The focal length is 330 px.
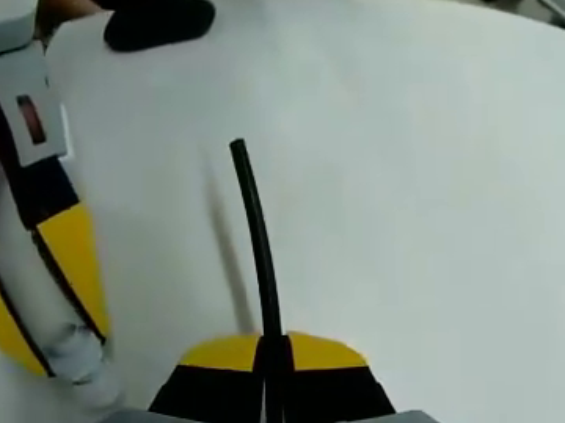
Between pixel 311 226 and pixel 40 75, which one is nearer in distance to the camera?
pixel 40 75

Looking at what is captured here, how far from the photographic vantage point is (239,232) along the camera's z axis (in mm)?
162

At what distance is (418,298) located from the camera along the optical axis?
0.496 ft

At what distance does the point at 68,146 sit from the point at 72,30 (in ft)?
0.824

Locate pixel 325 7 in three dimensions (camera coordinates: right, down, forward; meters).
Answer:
(0.048, -0.211, 0.296)

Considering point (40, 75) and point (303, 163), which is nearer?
point (40, 75)

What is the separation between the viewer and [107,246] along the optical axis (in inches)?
5.96

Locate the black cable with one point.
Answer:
(259, 238)

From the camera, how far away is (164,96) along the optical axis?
0.209 metres

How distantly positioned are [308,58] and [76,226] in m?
0.210

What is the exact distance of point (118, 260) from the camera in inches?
5.84

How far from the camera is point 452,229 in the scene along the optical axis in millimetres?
172

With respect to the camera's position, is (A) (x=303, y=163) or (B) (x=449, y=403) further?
(A) (x=303, y=163)

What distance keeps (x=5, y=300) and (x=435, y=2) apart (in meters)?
0.503

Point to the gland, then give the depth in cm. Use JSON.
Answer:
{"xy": [82, 362], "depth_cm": 9.0}

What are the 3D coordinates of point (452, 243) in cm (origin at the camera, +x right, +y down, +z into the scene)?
(9.4, 2.0, 16.8)

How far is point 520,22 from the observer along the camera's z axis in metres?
0.375

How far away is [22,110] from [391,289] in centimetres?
18.4

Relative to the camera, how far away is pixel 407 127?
8.30 inches
